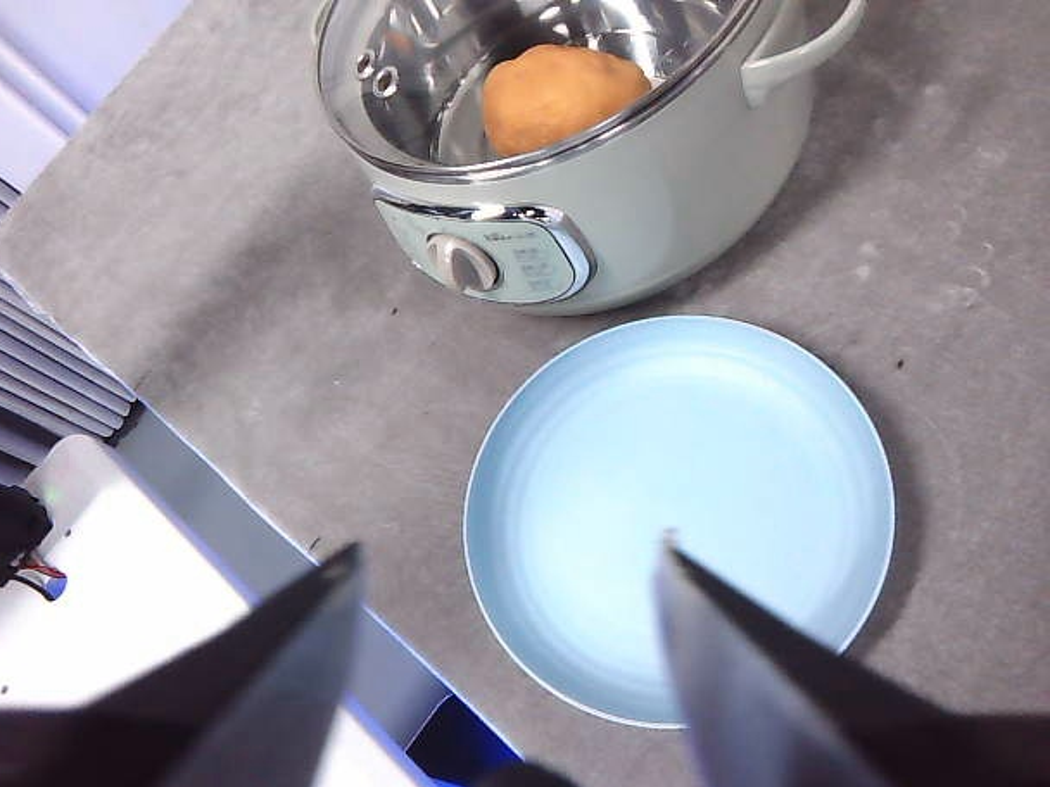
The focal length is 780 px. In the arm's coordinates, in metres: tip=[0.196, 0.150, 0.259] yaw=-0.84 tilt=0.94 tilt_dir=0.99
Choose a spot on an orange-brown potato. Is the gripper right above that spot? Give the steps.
Orange-brown potato: at (550, 94)
Where the gripper would land: (696, 744)
Error right in the picture ≈ -0.025 m
Error up in the picture ≈ 0.288 m
Picture right, in the arm's axes = (cos(yaw), sin(yaw)) = (cos(-0.84), sin(-0.84)) = (0.667, -0.745)
Picture up, in the arm's axes = (-sin(yaw), cos(yaw)) = (0.745, 0.667)
Move = error right × picture right + error up × picture up = -0.025 × (0.667, -0.745) + 0.288 × (0.745, 0.667) = (0.198, 0.211) m
New position = tip + move = (0.196, 0.150) + (0.198, 0.211) = (0.394, 0.361) m
Length of the move = √(0.198² + 0.211²) = 0.289 m
Lined up (within 0.02 m)? 0.289 ≥ 0.02, so no
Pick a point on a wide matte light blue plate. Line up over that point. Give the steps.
Wide matte light blue plate: at (702, 427)
Where the gripper would land: (696, 744)
Error right in the picture ≈ 0.022 m
Error up in the picture ≈ 0.146 m
Picture right, in the arm's axes = (cos(yaw), sin(yaw)) = (cos(-0.84), sin(-0.84)) = (0.667, -0.745)
Picture up, in the arm's axes = (-sin(yaw), cos(yaw)) = (0.745, 0.667)
Move = error right × picture right + error up × picture up = 0.022 × (0.667, -0.745) + 0.146 × (0.745, 0.667) = (0.123, 0.081) m
New position = tip + move = (0.196, 0.150) + (0.123, 0.081) = (0.319, 0.231) m
Length of the move = √(0.123² + 0.081²) = 0.147 m
Already lined up (within 0.02 m)? 0.147 ≥ 0.02, so no
